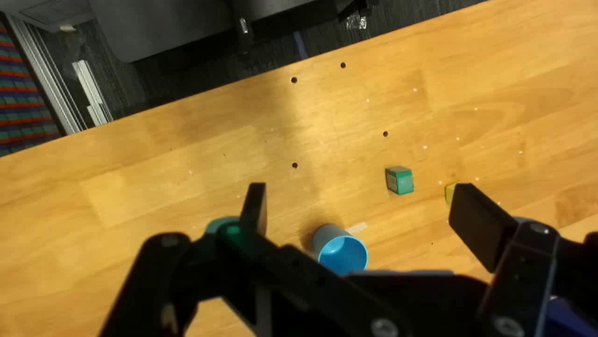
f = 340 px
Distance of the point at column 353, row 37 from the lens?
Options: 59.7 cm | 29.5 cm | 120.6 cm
120.6 cm
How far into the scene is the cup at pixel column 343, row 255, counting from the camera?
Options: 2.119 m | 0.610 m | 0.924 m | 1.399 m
0.610 m
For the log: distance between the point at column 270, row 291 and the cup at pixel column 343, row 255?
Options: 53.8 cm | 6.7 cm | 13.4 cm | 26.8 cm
53.8 cm
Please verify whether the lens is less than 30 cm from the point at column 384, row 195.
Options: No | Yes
No
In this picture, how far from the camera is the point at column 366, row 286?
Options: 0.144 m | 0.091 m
0.091 m
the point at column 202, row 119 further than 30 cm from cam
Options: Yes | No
Yes
